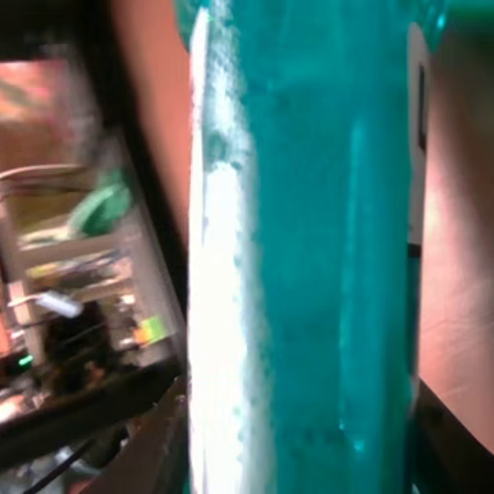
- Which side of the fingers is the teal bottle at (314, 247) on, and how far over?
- right: 0.5 cm
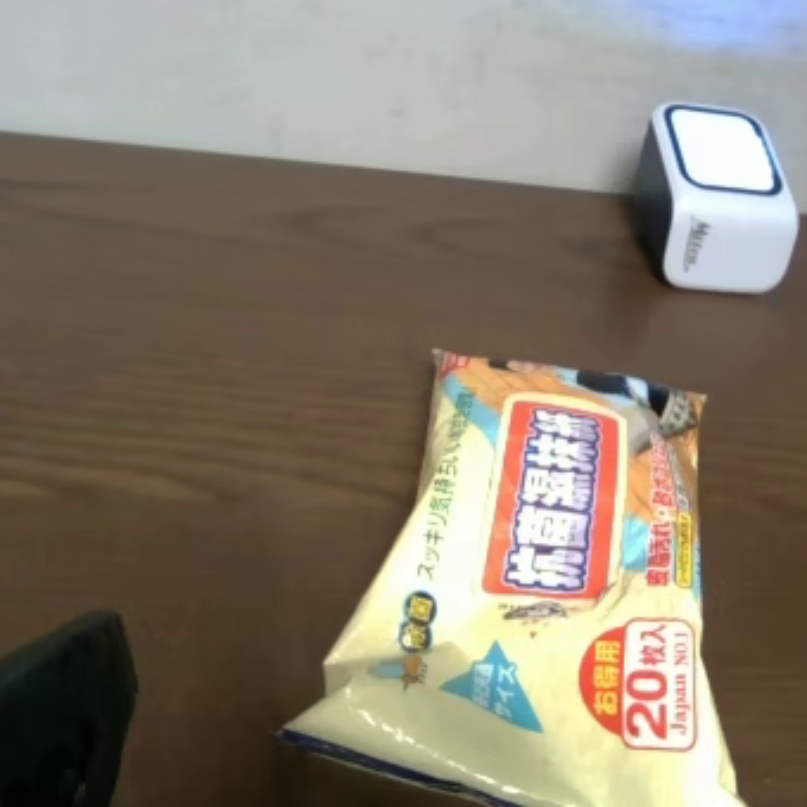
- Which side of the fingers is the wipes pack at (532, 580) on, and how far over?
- right: 1.0 cm
